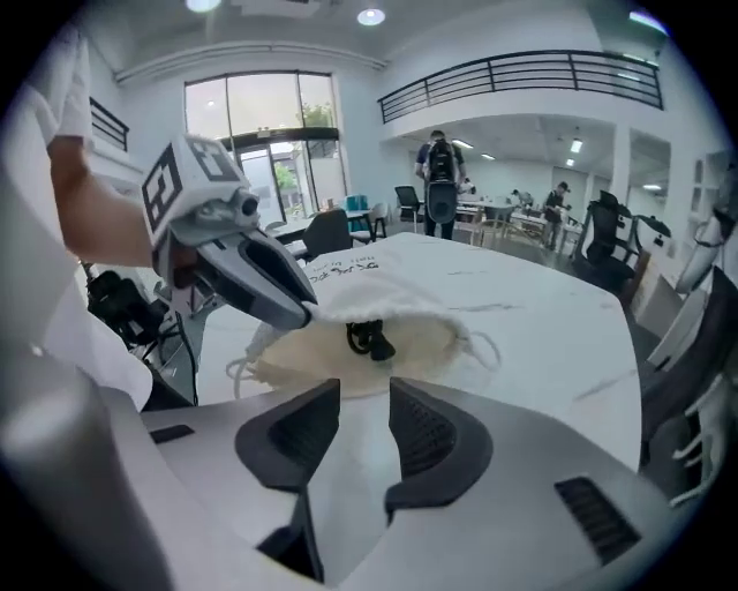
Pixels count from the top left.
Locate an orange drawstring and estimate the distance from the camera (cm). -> can't see any orange drawstring
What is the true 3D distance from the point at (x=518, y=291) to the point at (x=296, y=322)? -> approx. 37.8cm
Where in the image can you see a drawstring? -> (x=494, y=348)
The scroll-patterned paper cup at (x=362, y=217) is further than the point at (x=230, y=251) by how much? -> not visible
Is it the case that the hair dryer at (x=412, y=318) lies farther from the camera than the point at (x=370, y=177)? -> no hair dryer in view
